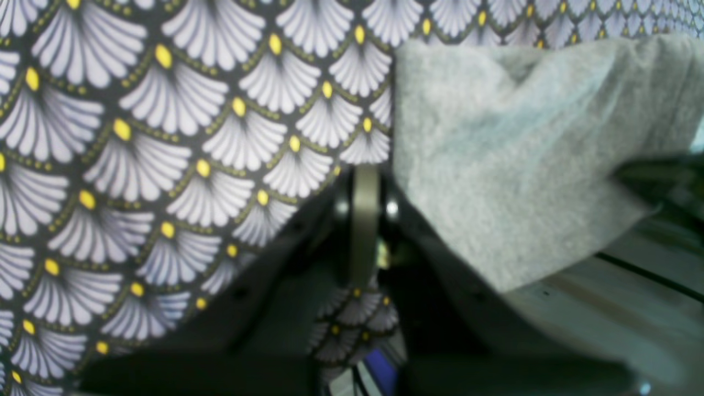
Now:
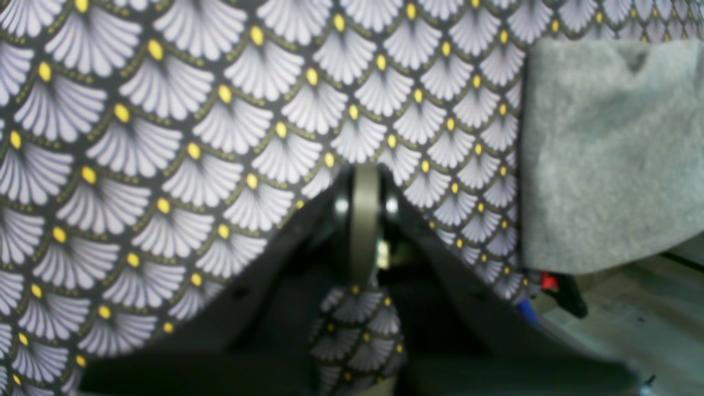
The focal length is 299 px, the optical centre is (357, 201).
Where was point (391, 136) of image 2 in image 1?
[194, 162]
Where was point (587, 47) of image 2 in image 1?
[456, 55]
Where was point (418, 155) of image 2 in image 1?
[242, 184]
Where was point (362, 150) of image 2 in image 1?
[143, 182]
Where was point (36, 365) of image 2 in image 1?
out of view
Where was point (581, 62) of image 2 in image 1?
[448, 73]
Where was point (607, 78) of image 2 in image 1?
[476, 96]
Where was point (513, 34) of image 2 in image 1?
[369, 32]
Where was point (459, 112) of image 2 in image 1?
[300, 128]
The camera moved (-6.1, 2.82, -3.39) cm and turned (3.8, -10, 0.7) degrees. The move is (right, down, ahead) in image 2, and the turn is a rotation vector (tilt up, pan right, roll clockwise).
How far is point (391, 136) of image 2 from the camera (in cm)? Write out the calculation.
Same point in image 1: (194, 162)
Lens distortion: small
Corrected for the turn = (194, 162) rotated by (-3.8, 10, -0.7) degrees = (257, 186)
Parallax in x = 257 - 391 = -134 px
Pixels from centre = 257 - 357 = -100 px
Depth = (focal length * move right - pixels from centre * move ahead) / parallax = (299 * (-6.1) - (-100) * (-3.39)) / (-134) = (-1823.9 - 339) / (-134) = -2162.9 / (-134) = 16.1 cm
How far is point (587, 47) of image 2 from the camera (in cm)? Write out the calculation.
Same point in image 1: (456, 55)
Lens distortion: small
Corrected for the turn = (456, 55) rotated by (-3.8, 10, -0.7) degrees = (512, 67)
Parallax in x = 512 - 587 = -75 px
Pixels from centre = 512 - 357 = 155 px
Depth = (focal length * move right - pixels from centre * move ahead) / parallax = (299 * (-6.1) - 155 * (-3.39)) / (-75) = (-1823.9 - (-525.45)) / (-75) = -1298.45 / (-75) = 17.3 cm
